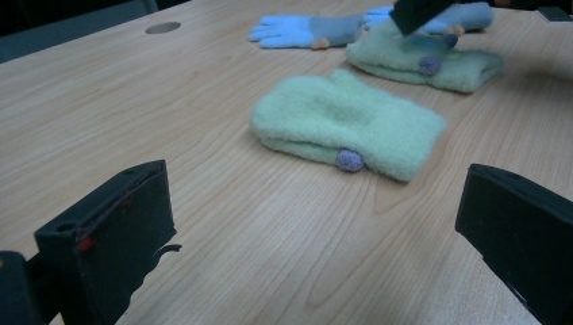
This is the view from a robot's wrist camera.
In top-left-origin pixel coordinates, would checking whether the y of the fuzzy pale green glove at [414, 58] exceeds the y of the sock at [333, 121] return true?
=> no
Suppose you stand behind the camera facing the same way. Which shoulder, left or right, is the fuzzy pale green glove closer to?
=> right
